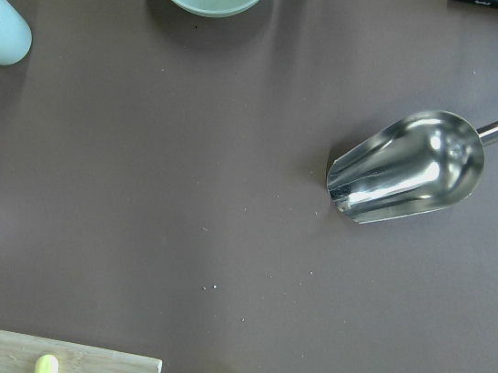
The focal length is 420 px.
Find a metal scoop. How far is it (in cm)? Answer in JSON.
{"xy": [420, 166], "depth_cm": 41.2}
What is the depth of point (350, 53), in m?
0.45
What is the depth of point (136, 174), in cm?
44.5
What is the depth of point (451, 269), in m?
0.44
